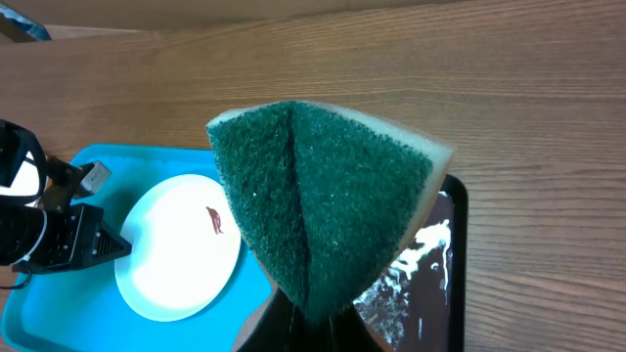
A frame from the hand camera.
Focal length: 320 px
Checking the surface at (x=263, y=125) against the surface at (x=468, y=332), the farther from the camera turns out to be the surface at (x=468, y=332).
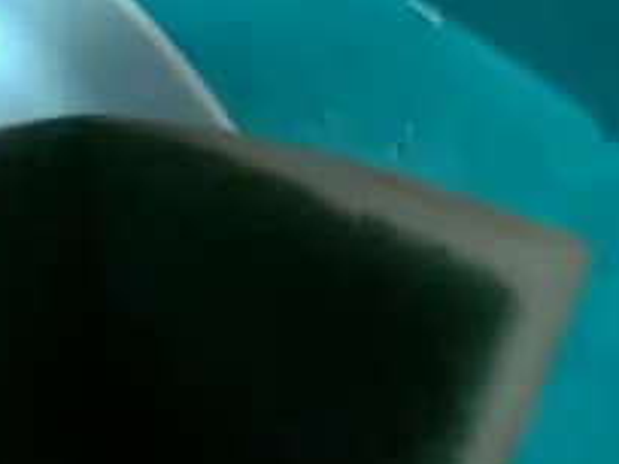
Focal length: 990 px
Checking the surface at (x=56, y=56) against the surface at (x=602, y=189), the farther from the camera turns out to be the surface at (x=602, y=189).
